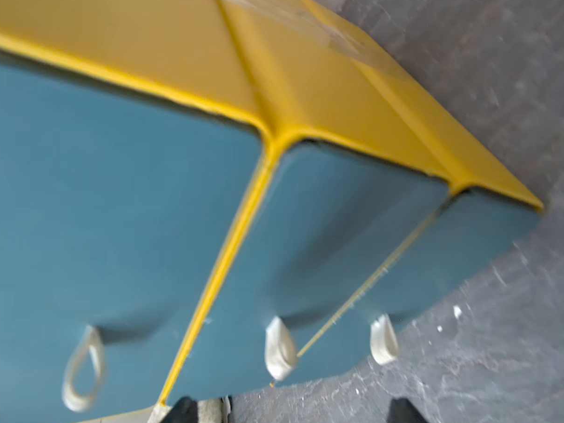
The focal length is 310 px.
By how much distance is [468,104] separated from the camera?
19.3 cm

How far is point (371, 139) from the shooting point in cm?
9.7

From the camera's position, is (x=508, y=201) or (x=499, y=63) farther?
(x=499, y=63)

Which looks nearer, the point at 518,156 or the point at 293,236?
the point at 293,236

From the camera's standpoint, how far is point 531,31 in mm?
166

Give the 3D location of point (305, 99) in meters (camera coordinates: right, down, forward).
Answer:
(0.007, -0.030, 0.094)

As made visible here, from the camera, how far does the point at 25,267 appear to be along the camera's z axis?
3.31 inches

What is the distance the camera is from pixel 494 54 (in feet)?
0.598

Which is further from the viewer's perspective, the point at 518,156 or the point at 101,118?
the point at 518,156

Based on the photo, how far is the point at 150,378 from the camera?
0.496 feet

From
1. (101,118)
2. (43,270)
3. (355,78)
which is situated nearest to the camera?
(101,118)

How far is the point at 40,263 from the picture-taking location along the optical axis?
8.4 centimetres

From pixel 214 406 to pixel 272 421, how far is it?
14.4cm

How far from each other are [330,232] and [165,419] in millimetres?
69

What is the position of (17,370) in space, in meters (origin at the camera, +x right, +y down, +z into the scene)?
(-0.097, 0.055, 0.116)

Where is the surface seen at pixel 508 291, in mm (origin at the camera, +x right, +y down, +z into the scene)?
(121, 40, 158)

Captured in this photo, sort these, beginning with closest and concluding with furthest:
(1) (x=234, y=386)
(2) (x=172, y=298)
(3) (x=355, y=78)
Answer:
1. (2) (x=172, y=298)
2. (3) (x=355, y=78)
3. (1) (x=234, y=386)

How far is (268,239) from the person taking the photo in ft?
0.336

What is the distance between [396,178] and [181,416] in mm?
89

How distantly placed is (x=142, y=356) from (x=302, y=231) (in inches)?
3.54

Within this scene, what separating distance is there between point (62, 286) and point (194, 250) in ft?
0.124

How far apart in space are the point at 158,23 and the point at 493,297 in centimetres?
19.1

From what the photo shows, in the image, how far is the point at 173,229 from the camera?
3.50 inches
